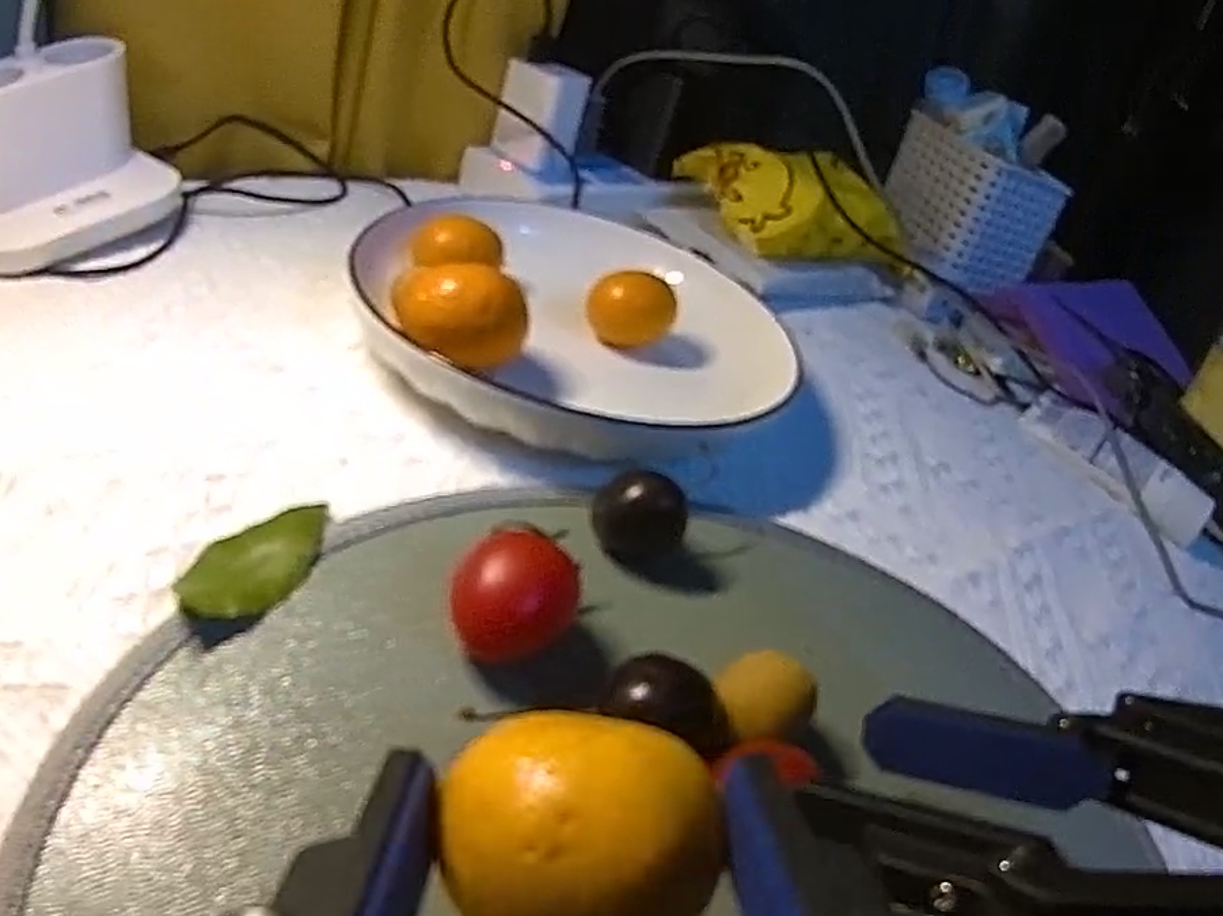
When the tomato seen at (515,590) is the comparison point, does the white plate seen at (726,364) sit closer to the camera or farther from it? farther
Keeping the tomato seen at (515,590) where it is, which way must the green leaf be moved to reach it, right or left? right
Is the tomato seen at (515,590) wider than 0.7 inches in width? Yes.
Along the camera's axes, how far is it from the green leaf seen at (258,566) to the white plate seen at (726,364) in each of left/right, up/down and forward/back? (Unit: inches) 5.7 right, 3.4 up, 5.4 forward
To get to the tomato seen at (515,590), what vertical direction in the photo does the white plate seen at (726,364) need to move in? down
